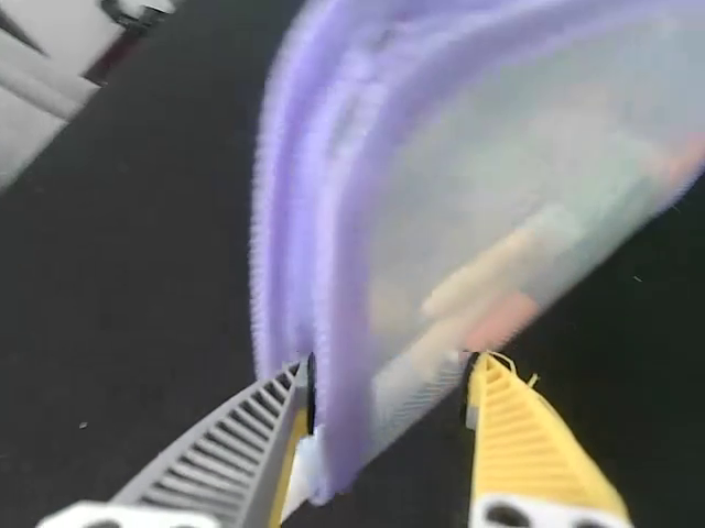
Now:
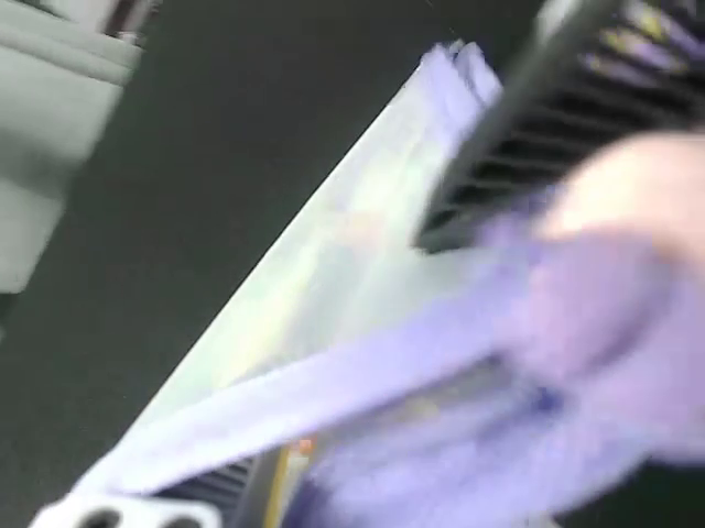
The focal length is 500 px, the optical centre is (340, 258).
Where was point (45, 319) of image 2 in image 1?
out of view
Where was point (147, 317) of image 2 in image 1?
out of view
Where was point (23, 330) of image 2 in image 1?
out of view
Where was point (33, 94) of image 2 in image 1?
out of view
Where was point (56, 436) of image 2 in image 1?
out of view
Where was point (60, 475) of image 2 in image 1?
out of view
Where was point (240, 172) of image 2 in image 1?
[129, 195]
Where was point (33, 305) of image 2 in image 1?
out of view
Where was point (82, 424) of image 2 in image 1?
out of view
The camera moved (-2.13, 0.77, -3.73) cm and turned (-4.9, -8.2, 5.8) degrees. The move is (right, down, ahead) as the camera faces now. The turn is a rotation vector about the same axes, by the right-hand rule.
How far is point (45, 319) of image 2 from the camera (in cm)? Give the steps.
In image 1: out of view, so can't triangulate
Depth by eye ≈ 47.6 cm
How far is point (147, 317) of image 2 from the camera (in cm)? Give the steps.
In image 1: out of view, so can't triangulate
Depth by eye ≈ 41.2 cm
